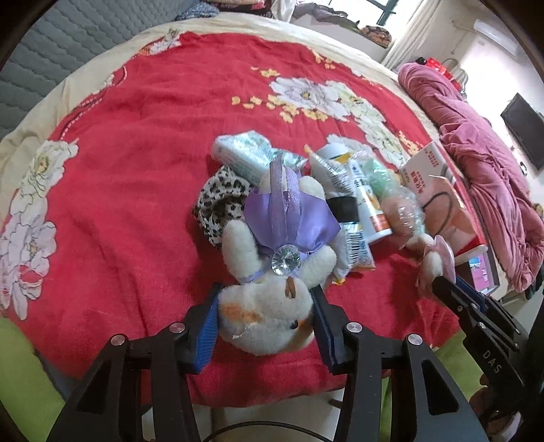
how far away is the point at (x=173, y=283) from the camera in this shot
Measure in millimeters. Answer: Its depth is about 131 millimeters.
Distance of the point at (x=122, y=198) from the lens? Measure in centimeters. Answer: Looks like 14.6 centimeters.
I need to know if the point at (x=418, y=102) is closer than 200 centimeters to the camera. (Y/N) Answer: Y
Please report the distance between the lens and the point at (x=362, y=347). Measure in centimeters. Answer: Looks like 6.1 centimeters.
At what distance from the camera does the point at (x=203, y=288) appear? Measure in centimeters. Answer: Approximately 13.6 centimeters.
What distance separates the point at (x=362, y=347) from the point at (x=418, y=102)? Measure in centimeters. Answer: 126.5 centimeters or so.
